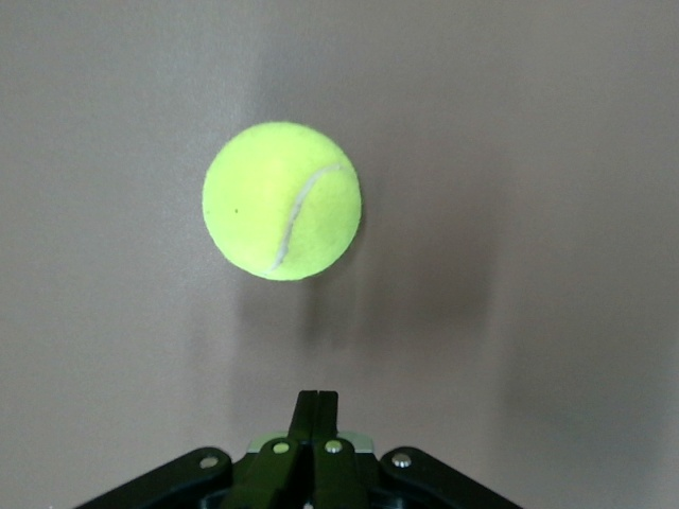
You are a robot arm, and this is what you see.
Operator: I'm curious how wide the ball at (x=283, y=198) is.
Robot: 6.5 cm
